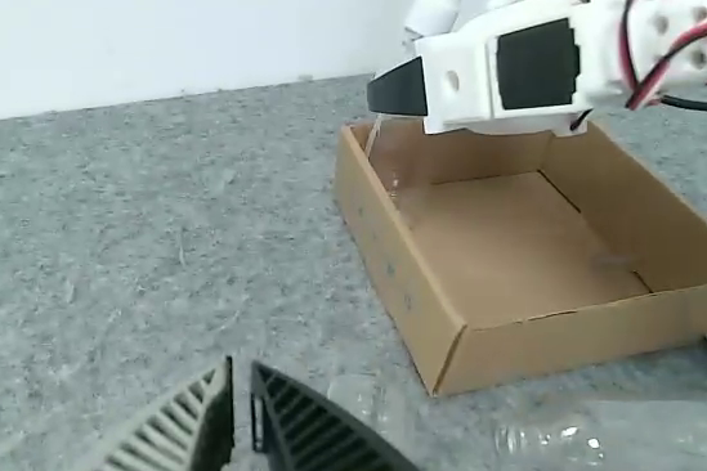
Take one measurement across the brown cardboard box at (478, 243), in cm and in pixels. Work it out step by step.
True span ≈ 19.4 cm
Opposite edges: (367, 267), (681, 200)
Span in pixels = √((681 − 367)² + (267 − 200)²) = 321 px
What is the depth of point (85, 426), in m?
0.299
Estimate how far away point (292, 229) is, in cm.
40.2
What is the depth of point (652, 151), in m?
0.488
